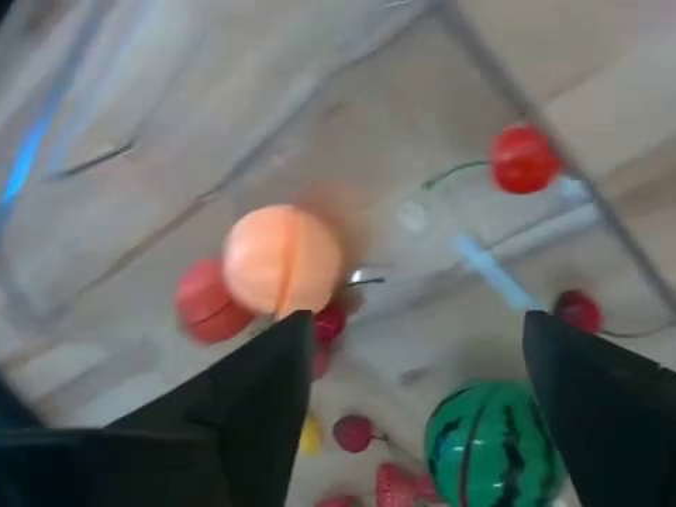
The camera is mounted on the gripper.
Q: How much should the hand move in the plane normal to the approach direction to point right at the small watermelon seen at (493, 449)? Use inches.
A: right 1.2in, down 3.2in
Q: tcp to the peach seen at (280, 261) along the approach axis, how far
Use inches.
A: roughly 3.2in
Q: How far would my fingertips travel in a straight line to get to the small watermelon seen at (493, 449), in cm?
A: roughly 9.9cm
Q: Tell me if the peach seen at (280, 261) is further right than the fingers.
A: no
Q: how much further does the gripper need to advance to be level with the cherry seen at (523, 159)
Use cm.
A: roughly 7.2cm
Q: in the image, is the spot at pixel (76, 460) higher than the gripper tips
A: no
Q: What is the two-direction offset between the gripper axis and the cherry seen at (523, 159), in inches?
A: right 1.5in, up 1.1in
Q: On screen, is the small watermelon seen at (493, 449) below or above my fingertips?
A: below
